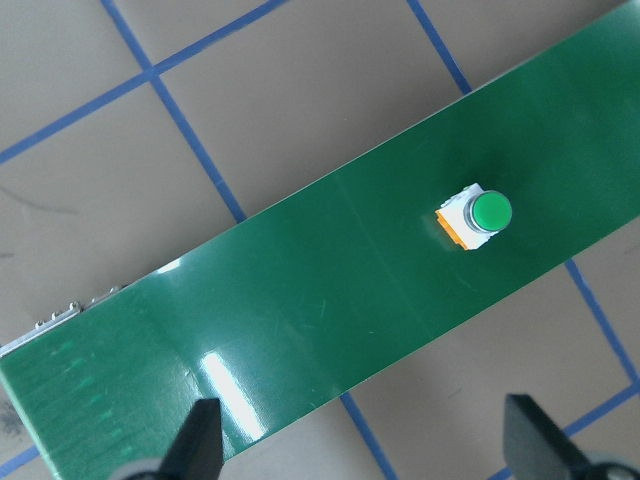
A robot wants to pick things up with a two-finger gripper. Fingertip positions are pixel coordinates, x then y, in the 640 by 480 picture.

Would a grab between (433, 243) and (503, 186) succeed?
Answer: Yes

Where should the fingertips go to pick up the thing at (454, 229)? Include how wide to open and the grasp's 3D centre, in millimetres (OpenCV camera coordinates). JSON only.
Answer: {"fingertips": [[435, 249], [505, 187]], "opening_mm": 70, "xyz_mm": [107, -14, 341]}

